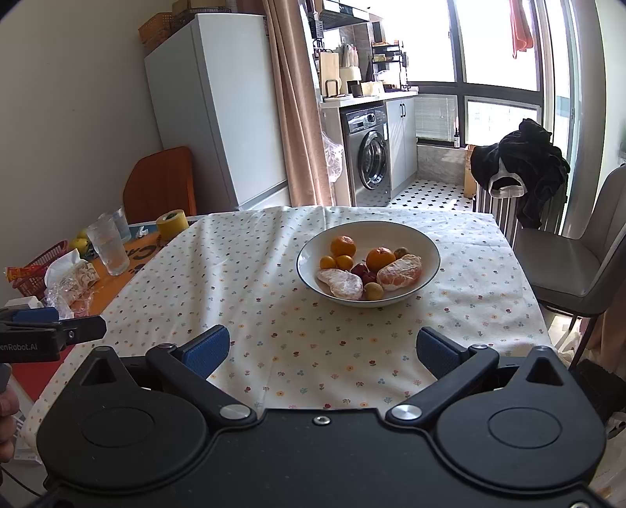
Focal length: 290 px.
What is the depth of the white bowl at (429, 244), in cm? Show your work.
Real size: about 20.6 cm
Edge pixels: (295, 264), (439, 264)
Size in the image = 439 - 295 = 144 px
Depth = focal length * real size / size in the image = 290 * 20.6 / 144 = 41.5 cm
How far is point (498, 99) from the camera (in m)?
1.99
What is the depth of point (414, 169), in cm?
270.7
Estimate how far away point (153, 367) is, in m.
0.07
